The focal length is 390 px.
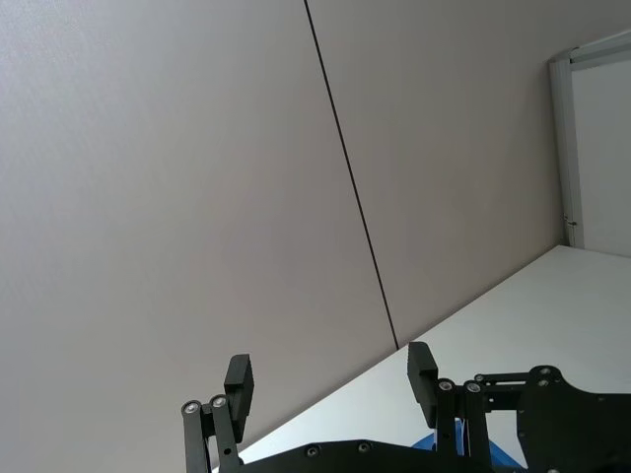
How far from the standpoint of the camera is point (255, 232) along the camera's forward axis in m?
0.484

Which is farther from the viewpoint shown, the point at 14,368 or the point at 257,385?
the point at 257,385

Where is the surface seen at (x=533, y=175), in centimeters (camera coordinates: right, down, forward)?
(40.6, -10.3, 72.2)

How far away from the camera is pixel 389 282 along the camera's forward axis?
1.959 feet

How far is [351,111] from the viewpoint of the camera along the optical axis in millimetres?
527

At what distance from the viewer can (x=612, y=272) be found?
652mm

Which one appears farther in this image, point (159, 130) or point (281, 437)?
point (281, 437)

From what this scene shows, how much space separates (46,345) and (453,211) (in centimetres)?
57.6

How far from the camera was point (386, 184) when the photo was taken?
1.872 ft

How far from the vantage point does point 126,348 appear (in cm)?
42.6

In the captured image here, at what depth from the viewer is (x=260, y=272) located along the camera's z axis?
49.3 centimetres

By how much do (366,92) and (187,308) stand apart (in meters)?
0.366

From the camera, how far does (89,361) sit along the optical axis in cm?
40.9

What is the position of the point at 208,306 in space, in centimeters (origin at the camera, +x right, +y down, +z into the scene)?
(-13.0, 9.1, 46.5)

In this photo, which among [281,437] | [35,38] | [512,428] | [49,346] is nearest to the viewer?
[35,38]

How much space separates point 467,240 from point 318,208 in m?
0.297

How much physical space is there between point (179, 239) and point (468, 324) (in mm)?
460

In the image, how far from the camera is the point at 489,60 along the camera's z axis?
0.628 metres

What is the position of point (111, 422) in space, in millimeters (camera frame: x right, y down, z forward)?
(-227, 212, 426)

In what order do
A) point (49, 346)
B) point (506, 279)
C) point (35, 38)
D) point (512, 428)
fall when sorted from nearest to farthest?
point (35, 38), point (49, 346), point (512, 428), point (506, 279)

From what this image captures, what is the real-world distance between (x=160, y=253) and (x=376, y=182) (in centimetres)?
30.5

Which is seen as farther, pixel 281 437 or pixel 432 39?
pixel 432 39

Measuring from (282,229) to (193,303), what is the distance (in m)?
0.140
